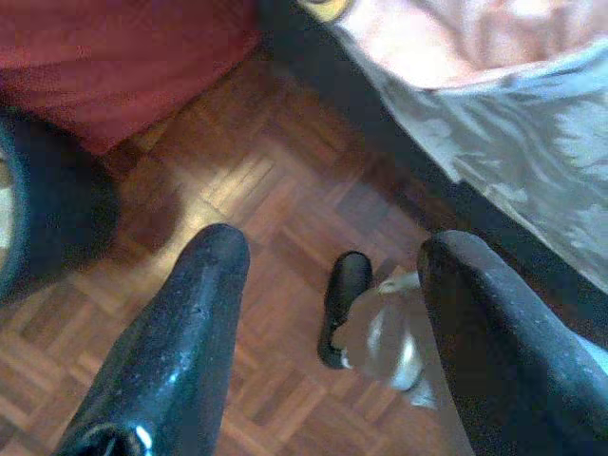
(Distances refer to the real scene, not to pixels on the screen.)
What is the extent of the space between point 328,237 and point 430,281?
549mm

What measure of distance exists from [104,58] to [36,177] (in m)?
0.15

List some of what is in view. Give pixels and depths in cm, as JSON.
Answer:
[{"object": "parquet floor", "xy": [266, 180], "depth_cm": 63.6}]

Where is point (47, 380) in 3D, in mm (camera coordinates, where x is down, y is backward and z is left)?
(254, -641, 433)

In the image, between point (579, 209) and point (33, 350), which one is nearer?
point (579, 209)

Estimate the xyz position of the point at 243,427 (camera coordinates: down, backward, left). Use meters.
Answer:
(0.341, -0.656, 0.105)

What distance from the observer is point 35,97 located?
428mm

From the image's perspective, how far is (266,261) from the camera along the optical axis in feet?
2.11

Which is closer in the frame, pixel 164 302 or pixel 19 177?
pixel 164 302

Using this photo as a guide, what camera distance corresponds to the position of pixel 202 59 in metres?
0.53

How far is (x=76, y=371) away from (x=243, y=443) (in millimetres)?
307

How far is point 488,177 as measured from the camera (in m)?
0.44

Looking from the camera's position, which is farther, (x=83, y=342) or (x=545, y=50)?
(x=83, y=342)

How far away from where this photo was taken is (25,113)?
445 mm

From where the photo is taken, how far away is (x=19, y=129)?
0.41m

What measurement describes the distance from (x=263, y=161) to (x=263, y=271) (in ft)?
0.60

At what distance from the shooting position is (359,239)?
2.131 ft

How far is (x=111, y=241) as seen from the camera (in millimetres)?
634
